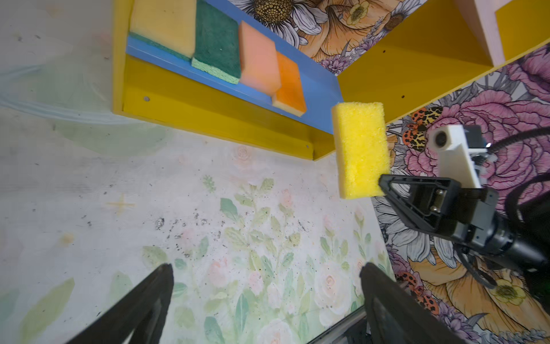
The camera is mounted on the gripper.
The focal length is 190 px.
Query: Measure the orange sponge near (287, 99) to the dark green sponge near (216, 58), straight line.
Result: 133 mm
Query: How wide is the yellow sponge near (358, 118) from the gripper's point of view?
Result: 69 mm
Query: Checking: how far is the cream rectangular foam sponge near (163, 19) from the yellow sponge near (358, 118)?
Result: 269 mm
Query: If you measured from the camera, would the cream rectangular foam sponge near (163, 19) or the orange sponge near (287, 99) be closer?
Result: the cream rectangular foam sponge
